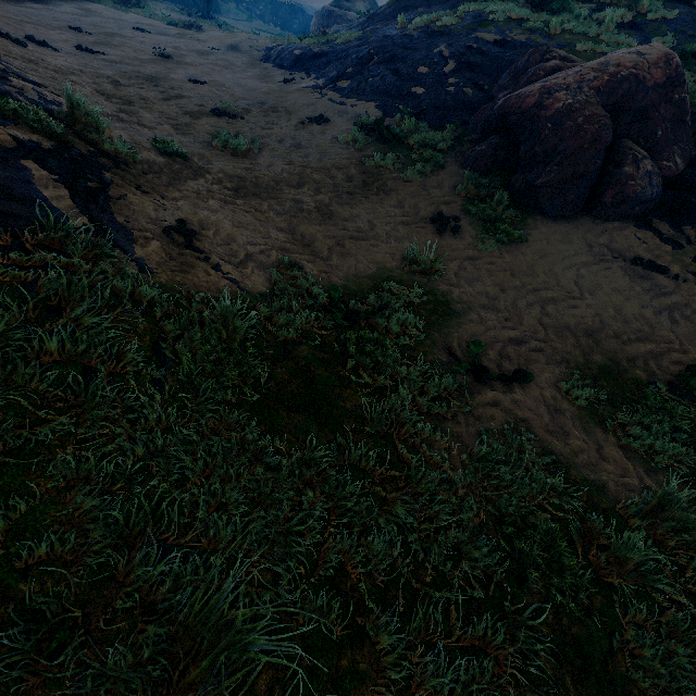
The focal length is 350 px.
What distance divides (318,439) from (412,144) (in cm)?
897

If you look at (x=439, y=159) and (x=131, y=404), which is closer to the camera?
(x=131, y=404)

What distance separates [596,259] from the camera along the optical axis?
6.03 m

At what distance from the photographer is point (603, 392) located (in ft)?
13.1

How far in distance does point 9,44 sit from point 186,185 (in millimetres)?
7050

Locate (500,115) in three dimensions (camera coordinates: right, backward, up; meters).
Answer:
(3.39, -7.73, 5.16)

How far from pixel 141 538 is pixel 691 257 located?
8.51 m

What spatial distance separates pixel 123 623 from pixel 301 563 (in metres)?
0.78

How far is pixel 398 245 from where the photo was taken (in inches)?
225

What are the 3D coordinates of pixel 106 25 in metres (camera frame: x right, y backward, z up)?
(-10.46, -15.04, 13.93)

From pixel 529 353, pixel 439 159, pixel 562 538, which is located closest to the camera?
pixel 562 538

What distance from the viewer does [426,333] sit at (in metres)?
4.05

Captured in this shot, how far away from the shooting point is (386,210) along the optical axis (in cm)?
664

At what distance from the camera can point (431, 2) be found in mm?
16266

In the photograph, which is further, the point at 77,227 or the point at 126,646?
the point at 77,227

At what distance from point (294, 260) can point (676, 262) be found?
651 centimetres

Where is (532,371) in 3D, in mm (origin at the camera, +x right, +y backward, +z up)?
(2144, -4047, -272)

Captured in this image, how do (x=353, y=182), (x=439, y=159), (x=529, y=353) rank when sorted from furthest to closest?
(x=439, y=159)
(x=353, y=182)
(x=529, y=353)

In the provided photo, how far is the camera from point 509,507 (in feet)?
8.06

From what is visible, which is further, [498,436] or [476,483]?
[498,436]

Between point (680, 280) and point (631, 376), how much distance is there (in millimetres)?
2866

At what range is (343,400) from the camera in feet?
9.12

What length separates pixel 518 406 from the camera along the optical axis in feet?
11.6
